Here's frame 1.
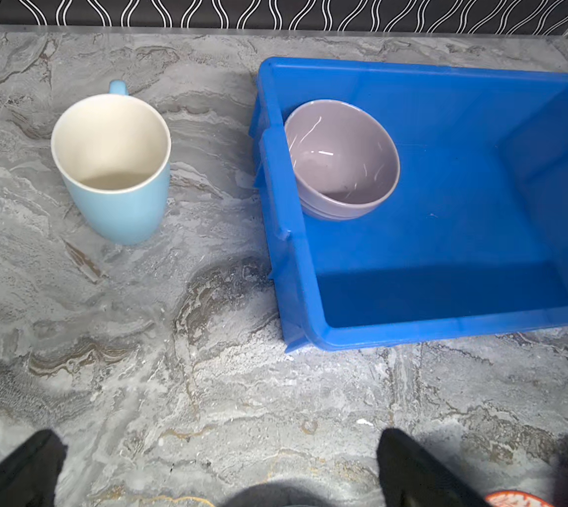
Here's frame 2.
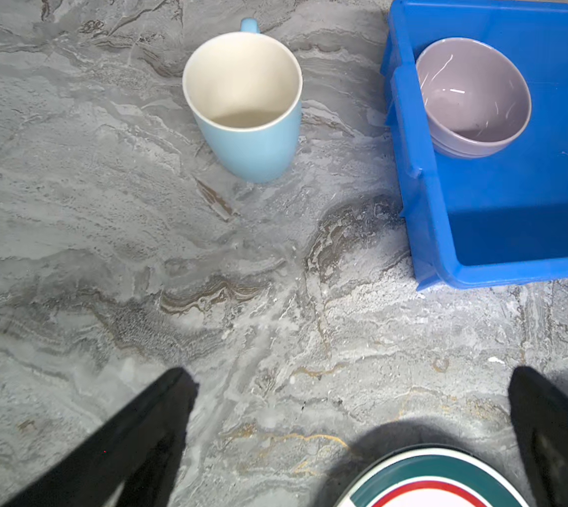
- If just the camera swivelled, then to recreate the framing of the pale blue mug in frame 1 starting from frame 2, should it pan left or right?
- right
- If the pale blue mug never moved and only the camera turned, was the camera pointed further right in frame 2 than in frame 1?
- no
